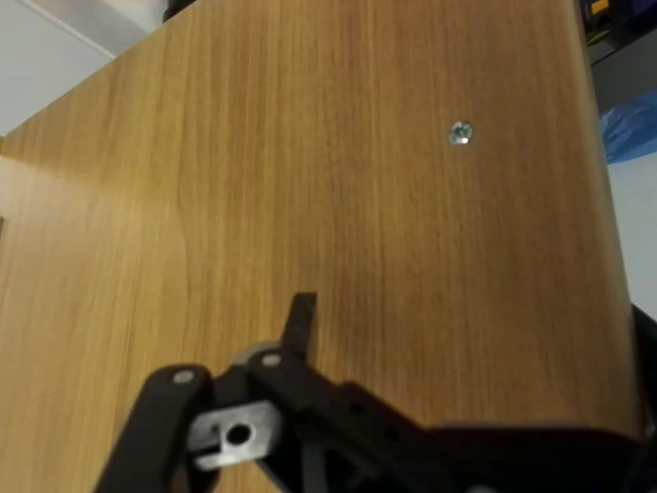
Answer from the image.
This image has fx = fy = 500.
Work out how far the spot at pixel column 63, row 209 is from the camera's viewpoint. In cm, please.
33.9

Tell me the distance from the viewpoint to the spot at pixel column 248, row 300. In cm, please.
20.0

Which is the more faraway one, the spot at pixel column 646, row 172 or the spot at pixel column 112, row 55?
spot at pixel column 646, row 172

